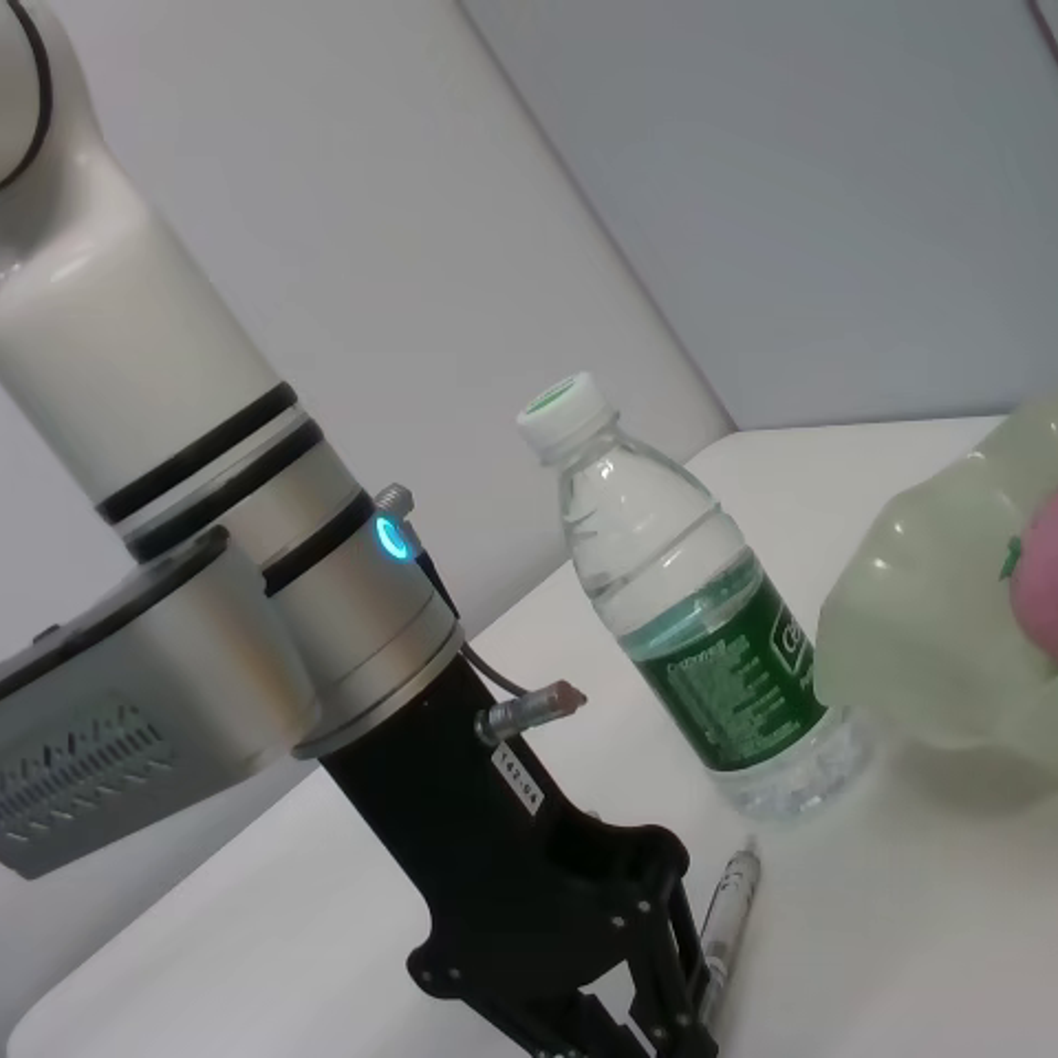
How far off is the pen at <728, 918> from whoever took this picture, in centimeters?

44.6 centimeters.

How far off is the bottle at <684, 620> from whoever took this picture, in centimeters?

46.6 centimeters.

The bottle at <684, 620>: how long, in centimeters?

18.0 centimeters.

How wide should I open the fingers to get around the bottle at <684, 620>, in centimeters?

5.8 centimeters.

